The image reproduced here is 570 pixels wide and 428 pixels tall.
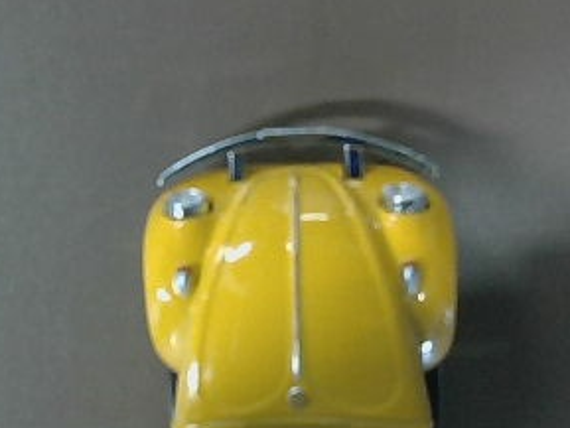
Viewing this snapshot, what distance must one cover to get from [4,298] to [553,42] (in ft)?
0.341

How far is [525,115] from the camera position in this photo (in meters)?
0.156

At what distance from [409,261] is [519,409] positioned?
49 millimetres

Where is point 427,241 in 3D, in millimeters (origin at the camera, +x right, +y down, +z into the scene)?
(21, 4, 135)

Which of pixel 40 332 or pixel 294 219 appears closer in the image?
pixel 294 219

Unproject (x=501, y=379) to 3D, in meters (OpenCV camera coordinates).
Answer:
(0.038, 0.029, 0.165)

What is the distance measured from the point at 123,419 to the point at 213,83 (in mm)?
63

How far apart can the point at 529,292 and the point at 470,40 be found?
0.045m

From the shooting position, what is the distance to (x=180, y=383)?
132 millimetres

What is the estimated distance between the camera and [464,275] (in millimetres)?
161

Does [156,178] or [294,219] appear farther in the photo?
[156,178]

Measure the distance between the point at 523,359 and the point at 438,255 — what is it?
0.132 ft

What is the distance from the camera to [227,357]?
0.129 m

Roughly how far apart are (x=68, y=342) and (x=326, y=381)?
57 millimetres

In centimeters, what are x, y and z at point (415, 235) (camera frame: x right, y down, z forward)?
(1.9, 0.3, 13.4)

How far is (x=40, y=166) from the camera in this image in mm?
157

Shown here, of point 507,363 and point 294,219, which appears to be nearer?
point 294,219

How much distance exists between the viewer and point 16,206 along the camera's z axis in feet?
0.519

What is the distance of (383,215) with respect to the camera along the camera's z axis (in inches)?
5.32

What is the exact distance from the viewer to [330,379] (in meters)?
0.128

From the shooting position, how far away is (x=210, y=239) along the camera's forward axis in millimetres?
135
